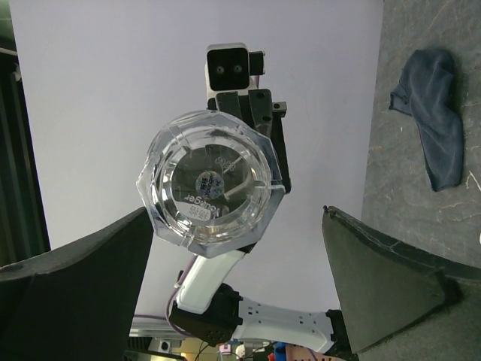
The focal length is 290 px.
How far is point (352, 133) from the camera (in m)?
0.81
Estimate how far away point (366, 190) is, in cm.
75.6
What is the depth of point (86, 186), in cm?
84.7
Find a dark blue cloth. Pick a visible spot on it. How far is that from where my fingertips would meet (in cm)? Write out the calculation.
Where the fingertips would meet: at (236, 214), depth ≈ 14.9 cm
Dark blue cloth: at (422, 94), depth ≈ 46.1 cm
Ahead = object depth - fingertip depth = 46.1 - 14.9 = 31.2 cm
Right of the fingertips ≈ 29.0 cm
Down from the fingertips ≈ -15.5 cm
Straight-line distance = √(ahead² + right² + down²) = √(31.2² + 29.0² + (-15.5)²) = 45.3 cm
